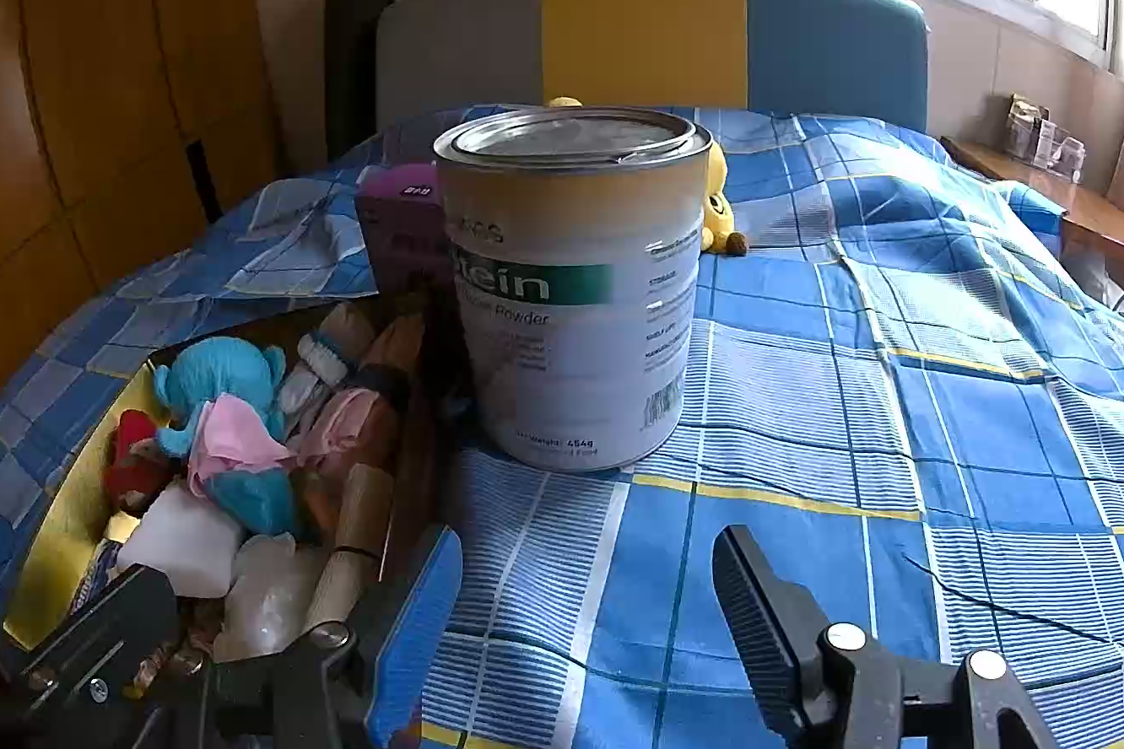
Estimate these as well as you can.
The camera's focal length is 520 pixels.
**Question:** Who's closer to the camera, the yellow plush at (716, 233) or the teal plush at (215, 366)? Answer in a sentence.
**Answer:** The nearer to the camera, of the yellow plush at (716, 233) and the teal plush at (215, 366), is the teal plush.

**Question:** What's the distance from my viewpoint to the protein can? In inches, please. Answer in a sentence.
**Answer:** In this image, the depth of the protein can is roughly 7.1 in.

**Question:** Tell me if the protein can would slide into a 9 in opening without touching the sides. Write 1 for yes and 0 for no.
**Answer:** 1

